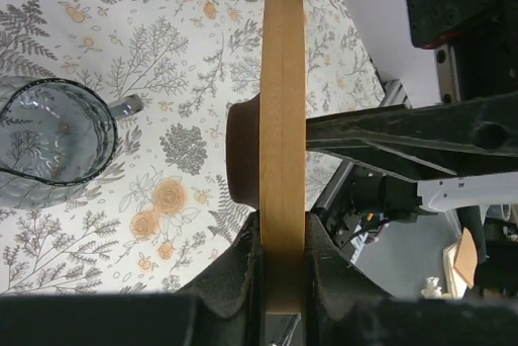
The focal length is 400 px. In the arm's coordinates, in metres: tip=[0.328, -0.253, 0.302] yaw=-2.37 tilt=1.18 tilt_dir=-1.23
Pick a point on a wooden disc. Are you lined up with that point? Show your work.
Wooden disc: at (283, 28)
Where the gripper would land if it went straight down: (57, 222)
Offset right in the image ≈ -0.034 m (as if seen from straight overhead; perspective puts the point's pixel right of the landing spot)
Offset up in the image ≈ 0.053 m
Image right, in the arm's axes = (cos(yaw), sin(yaw)) = (cos(-2.37), sin(-2.37)) = (-0.717, -0.697)
Image up, in the arm's axes = (-sin(yaw), cos(yaw)) = (0.697, -0.717)
Move = offset right × image right + offset up × image up = -0.034 × (-0.717, -0.697) + 0.053 × (0.697, -0.717) = (0.061, -0.014) m
Goal = tip + move = (0.328, -0.253) + (0.061, -0.014) = (0.389, -0.267) m
Length of the move = √(0.061² + (-0.014)²) = 0.063 m
Lined up (within 0.02 m)? 0.063 ≥ 0.02, so no
